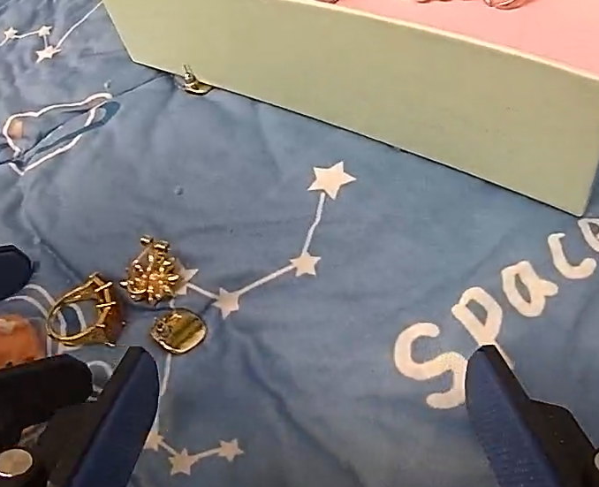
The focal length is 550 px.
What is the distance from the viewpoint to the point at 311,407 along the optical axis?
0.127 metres

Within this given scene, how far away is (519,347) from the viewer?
12.4cm

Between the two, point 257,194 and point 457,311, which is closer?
point 457,311

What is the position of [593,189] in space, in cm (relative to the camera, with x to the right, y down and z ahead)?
(8.7, -1.5, 14.3)

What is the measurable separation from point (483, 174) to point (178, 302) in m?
0.095

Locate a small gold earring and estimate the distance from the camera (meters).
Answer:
[182, 334], 0.145 meters

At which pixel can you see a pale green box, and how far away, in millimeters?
(398, 107), 152 millimeters

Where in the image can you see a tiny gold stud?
[192, 80]

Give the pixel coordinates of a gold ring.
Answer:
[84, 315]

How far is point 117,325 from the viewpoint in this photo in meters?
0.150

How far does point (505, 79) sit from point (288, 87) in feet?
0.259

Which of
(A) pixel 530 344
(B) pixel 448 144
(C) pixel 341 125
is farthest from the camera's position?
(C) pixel 341 125

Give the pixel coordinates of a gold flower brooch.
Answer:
(155, 277)

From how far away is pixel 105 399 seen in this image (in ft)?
0.316

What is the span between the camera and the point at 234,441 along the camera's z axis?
125 mm

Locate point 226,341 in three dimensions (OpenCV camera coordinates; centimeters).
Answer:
(-1.9, 2.6, 14.2)

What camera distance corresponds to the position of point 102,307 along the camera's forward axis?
15.2cm

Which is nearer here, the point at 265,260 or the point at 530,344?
the point at 530,344

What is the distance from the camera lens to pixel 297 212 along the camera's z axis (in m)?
0.161

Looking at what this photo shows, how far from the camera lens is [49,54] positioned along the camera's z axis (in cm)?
24.3

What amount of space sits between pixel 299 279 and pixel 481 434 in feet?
0.213

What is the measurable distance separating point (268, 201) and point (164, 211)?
35 millimetres
